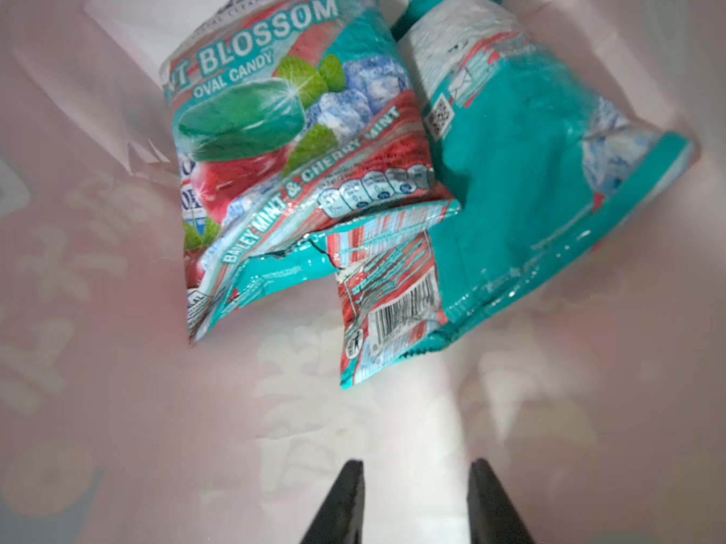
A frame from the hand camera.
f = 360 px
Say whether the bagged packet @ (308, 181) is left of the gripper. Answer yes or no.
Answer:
yes
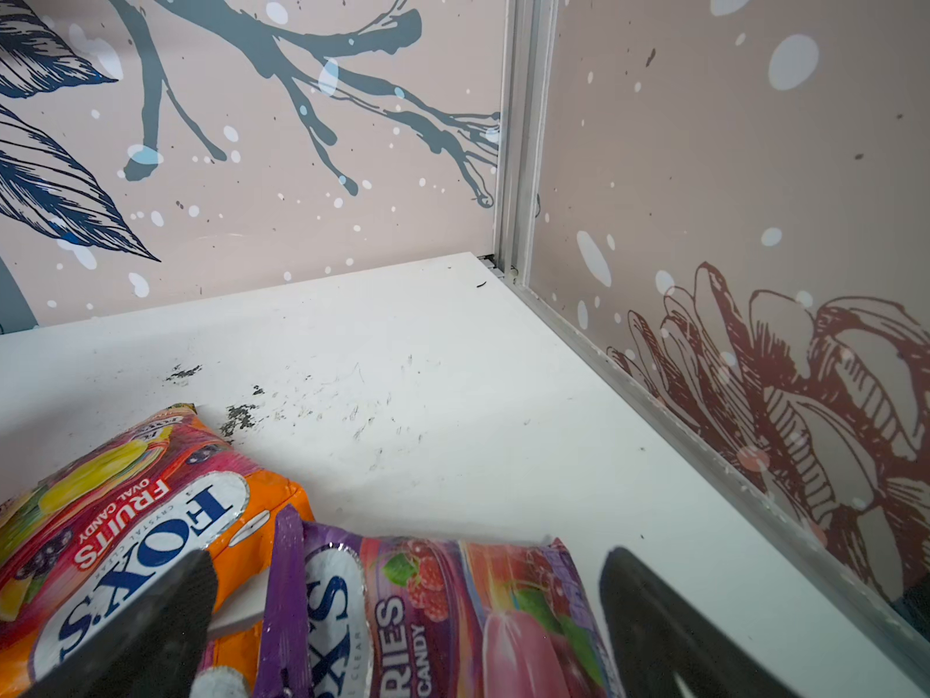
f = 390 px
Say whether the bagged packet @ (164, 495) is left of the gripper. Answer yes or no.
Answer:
yes
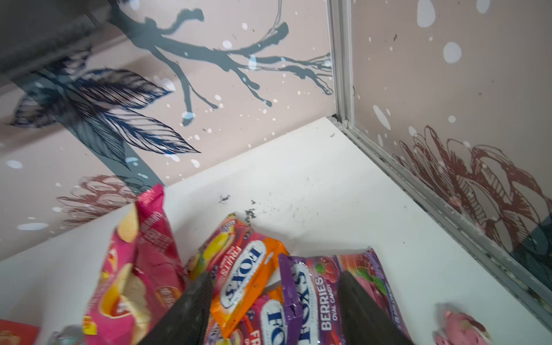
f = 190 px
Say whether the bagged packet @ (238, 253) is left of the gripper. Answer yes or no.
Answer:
yes
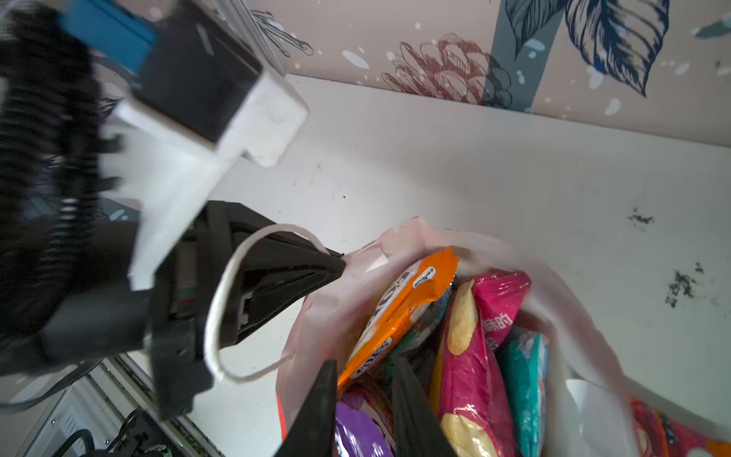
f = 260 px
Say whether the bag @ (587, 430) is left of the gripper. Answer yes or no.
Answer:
no
